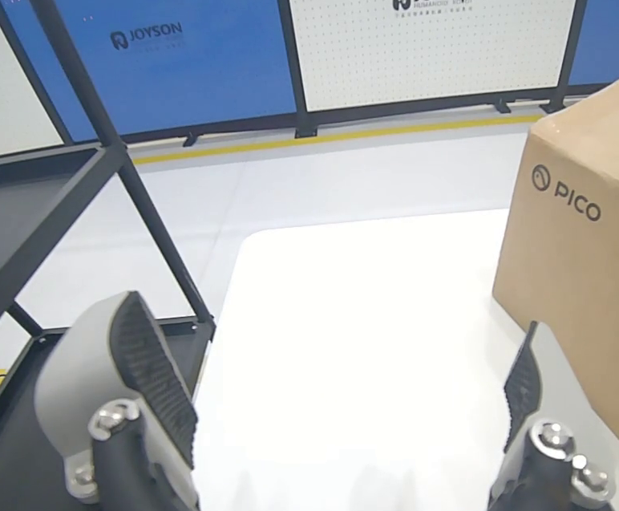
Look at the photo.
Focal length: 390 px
* **point-to-point distance the surface at column 372, row 229–the surface at column 339, row 440 (centimeters):** 27
* **point-to-point distance the surface at column 361, row 51–the surface at column 333, row 320 (centimeters):** 213
* **point-to-point distance the surface at column 24, row 10–the surface at column 567, row 332 (centimeters):** 280
* **nearer of the surface at column 361, row 51 and the surface at column 333, row 320:** surface at column 333, row 320
